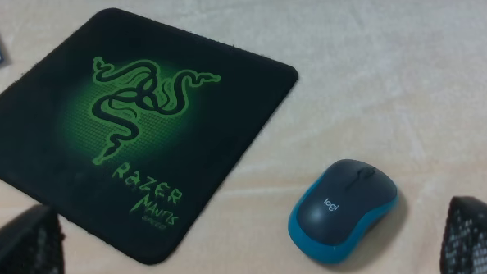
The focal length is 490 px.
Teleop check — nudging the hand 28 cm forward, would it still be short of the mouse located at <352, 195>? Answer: no
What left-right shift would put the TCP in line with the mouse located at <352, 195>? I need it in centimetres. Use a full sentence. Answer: Seen from the wrist camera, the mouse located at <352, 195> is offset from the fingertips by 8.7 cm right.
